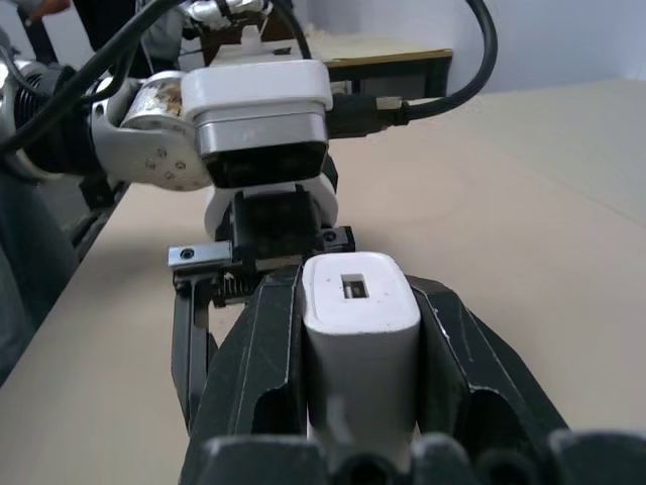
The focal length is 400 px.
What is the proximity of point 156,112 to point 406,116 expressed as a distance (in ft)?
0.450

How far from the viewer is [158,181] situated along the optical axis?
0.241 meters

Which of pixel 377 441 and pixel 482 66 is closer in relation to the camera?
pixel 377 441

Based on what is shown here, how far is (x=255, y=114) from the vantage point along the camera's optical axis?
11.6cm

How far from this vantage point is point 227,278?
6.39 inches

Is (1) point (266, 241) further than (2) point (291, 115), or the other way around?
(1) point (266, 241)

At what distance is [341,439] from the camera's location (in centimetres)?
7.7

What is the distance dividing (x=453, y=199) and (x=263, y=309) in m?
0.293

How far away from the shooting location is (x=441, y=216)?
1.011 ft

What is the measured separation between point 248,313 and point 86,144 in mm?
205

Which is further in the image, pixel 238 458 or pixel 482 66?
pixel 482 66

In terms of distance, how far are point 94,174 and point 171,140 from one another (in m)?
0.062

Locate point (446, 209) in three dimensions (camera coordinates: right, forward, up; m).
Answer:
(0.103, 0.318, 0.026)

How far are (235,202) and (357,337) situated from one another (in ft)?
0.346

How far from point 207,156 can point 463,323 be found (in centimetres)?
8.5

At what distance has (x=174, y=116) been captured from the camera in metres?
0.211

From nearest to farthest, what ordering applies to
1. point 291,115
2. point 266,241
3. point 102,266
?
1. point 291,115
2. point 266,241
3. point 102,266

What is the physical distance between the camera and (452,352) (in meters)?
0.063

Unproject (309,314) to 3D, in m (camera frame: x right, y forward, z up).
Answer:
(-0.001, 0.073, -0.013)

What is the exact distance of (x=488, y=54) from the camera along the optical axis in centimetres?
15.4

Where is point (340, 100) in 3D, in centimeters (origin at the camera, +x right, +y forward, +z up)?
(0.9, 14.7, 5.2)

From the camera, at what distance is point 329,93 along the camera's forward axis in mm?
122

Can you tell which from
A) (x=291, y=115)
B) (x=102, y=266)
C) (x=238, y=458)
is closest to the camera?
(x=238, y=458)
